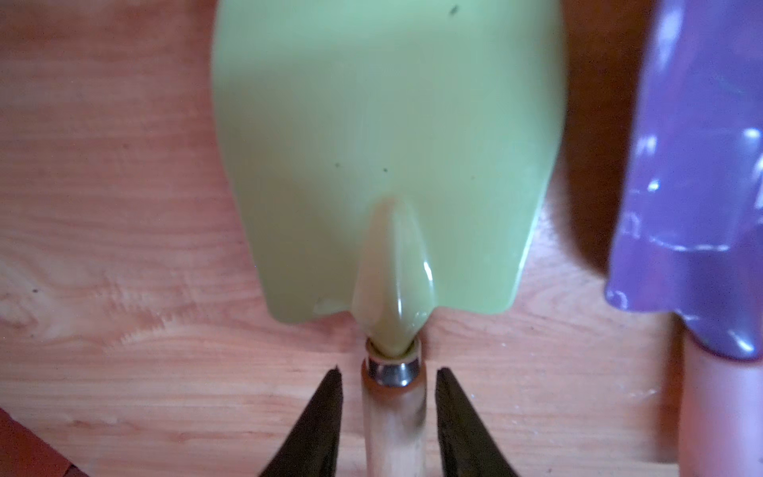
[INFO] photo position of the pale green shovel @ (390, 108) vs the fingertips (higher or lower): higher
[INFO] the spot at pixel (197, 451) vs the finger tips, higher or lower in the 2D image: lower
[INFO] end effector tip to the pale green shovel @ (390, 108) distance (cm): 8.4
